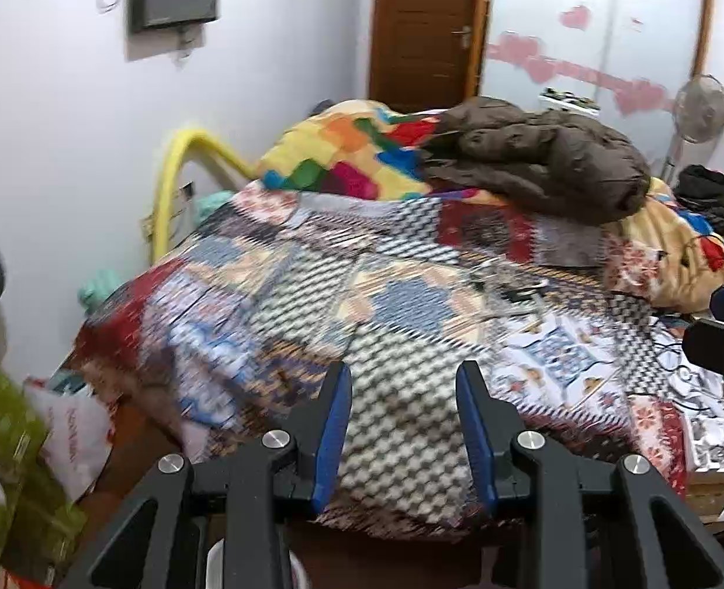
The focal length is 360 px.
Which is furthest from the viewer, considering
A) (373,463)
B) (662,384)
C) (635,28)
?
(635,28)

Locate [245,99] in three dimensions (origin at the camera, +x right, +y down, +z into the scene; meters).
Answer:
(-0.591, -0.929, 1.500)

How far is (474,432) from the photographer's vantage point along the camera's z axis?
0.284 ft

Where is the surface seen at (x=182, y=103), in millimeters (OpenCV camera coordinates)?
(-733, -734, 1145)

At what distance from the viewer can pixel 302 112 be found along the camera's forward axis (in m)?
2.055

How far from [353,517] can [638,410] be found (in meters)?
0.466

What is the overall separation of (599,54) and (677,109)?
669 mm

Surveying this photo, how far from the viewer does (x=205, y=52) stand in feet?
3.724

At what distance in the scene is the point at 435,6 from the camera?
207.3 cm

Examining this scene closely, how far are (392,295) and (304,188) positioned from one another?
0.447 meters

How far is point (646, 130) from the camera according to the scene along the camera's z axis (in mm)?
1636

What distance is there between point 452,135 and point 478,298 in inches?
19.04

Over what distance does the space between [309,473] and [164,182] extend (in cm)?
137.5

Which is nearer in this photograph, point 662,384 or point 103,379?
point 662,384

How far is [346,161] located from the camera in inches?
34.07

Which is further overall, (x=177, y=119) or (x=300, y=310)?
(x=177, y=119)

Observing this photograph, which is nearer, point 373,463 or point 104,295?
point 373,463

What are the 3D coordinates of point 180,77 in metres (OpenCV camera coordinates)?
(-0.733, -0.816, 1.074)

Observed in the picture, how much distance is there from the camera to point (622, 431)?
1.148 feet

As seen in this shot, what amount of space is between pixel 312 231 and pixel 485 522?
26.03 inches

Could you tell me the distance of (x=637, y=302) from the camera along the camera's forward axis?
0.557 meters

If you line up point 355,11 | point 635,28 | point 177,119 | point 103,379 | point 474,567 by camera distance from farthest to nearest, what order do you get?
point 355,11, point 635,28, point 177,119, point 474,567, point 103,379

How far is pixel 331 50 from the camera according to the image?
209.9 centimetres
